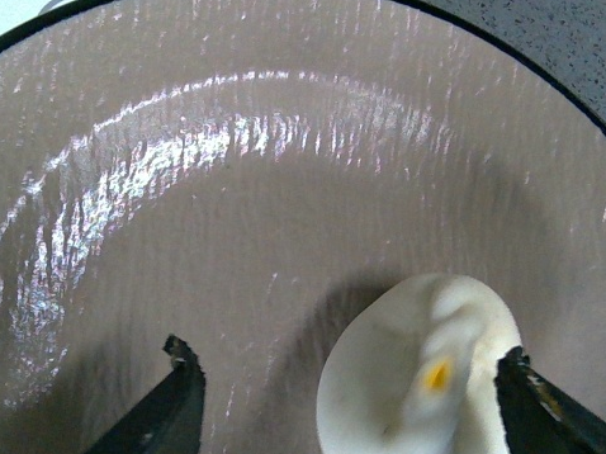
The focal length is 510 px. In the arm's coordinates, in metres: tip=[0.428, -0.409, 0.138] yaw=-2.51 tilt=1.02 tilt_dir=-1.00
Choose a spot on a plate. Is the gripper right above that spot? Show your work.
Plate: at (209, 159)
Where the gripper would land: (322, 405)
Error right in the picture: about -0.034 m
Error up in the picture: about 0.064 m
Picture right, in the arm's axes = (cos(yaw), sin(yaw)) = (cos(-2.51), sin(-2.51)) = (-0.807, -0.590)
Picture up, in the arm's axes = (-sin(yaw), cos(yaw)) = (0.590, -0.807)
Move = error right * picture right + error up * picture up = -0.034 * (-0.807, -0.590) + 0.064 * (0.590, -0.807) = (0.065, -0.032) m
Goal = tip + move = (0.428, -0.409) + (0.065, -0.032) = (0.493, -0.441) m
Length of the move = sqrt(0.065^2 + (-0.032)^2) = 0.072 m
Lined up (within 0.02 m)? 0.072 >= 0.02, so no
